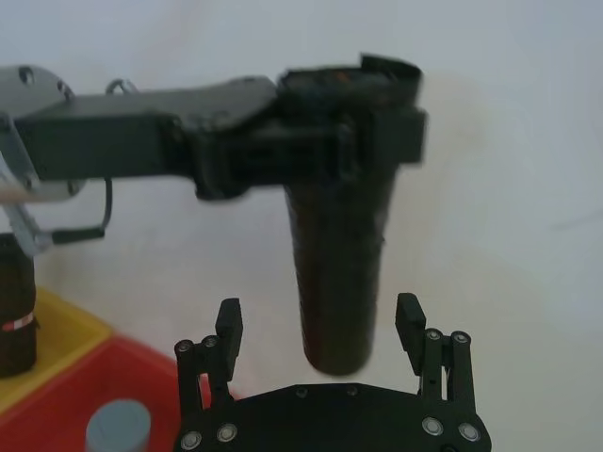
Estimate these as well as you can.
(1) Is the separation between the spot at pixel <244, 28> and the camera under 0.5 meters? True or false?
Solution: True
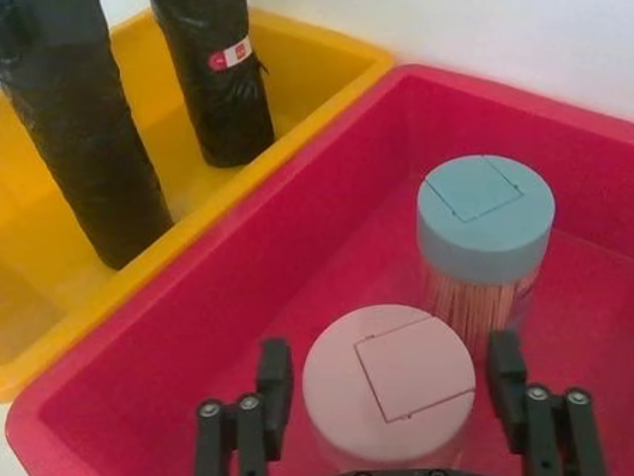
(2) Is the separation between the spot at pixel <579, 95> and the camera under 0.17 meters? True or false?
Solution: False
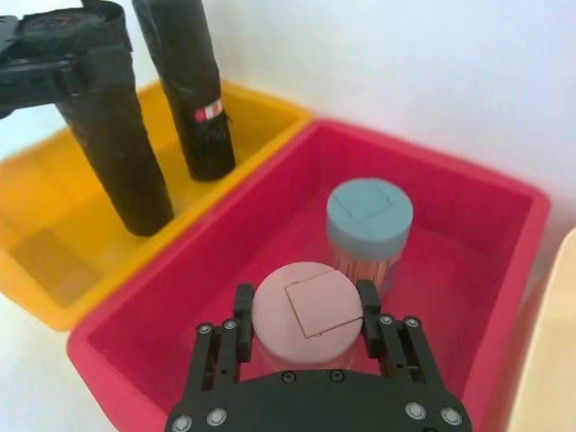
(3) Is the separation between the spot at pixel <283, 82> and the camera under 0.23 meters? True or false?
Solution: False
